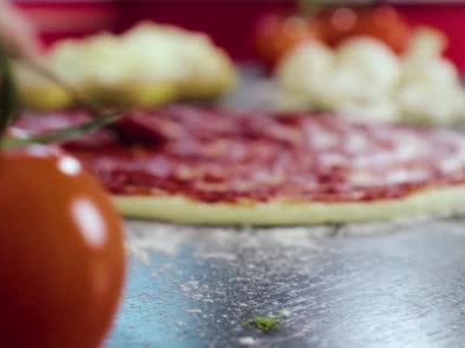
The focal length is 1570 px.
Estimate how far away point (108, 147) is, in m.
0.88
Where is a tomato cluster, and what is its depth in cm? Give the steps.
Pixel: (330, 30)
Edge pixels: (255, 36), (408, 23)
Size in pixels = √((408 − 255)² + (36 − 23)²) = 154 px
Real size ≈ 12.0 cm
Depth = focal length × real size / size in pixels = 1570 × 12.0 / 154 = 122.3 cm
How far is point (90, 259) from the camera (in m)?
0.62
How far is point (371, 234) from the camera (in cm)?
77.7
